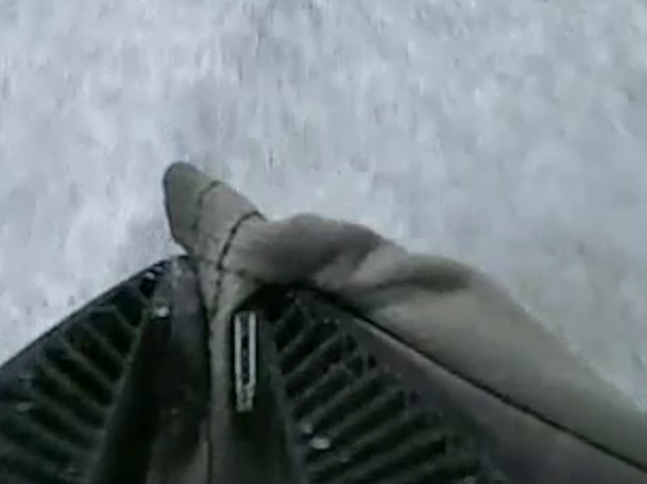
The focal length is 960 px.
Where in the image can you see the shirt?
(442, 305)

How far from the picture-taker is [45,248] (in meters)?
0.326

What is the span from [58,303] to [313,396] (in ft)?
0.758

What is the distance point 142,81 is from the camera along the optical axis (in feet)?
1.163

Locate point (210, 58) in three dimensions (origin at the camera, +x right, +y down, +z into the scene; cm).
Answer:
(-4.3, -7.1, 36.4)

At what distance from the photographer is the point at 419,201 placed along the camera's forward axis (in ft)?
1.191

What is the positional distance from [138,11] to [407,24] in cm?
10.7

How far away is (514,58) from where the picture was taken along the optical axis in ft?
1.256

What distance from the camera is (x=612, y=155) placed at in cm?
37.8

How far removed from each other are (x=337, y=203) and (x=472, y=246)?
0.052 m

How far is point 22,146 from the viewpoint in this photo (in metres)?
0.336

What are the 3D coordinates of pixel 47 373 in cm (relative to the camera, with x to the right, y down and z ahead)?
(-3.1, 1.4, 10.7)

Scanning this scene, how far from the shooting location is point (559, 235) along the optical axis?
0.367 m

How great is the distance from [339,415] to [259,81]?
0.276 meters

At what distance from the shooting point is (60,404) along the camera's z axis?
103 millimetres
